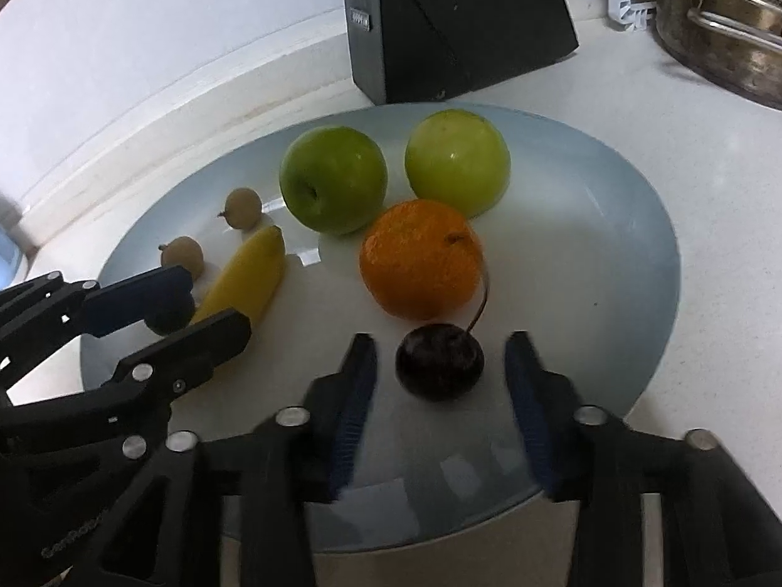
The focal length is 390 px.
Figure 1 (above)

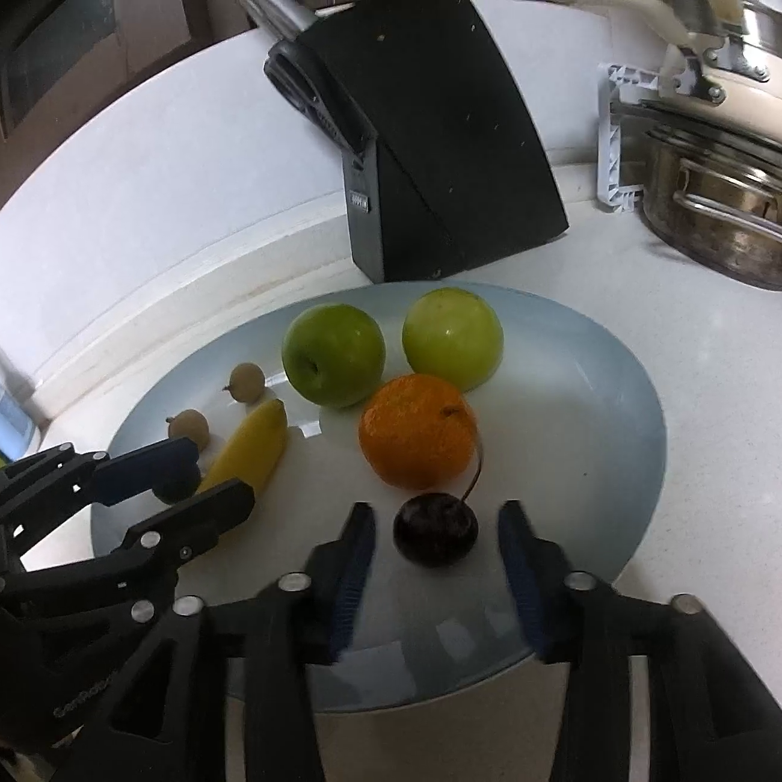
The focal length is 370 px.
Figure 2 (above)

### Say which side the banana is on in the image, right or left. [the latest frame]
left

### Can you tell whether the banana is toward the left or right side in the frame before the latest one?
left

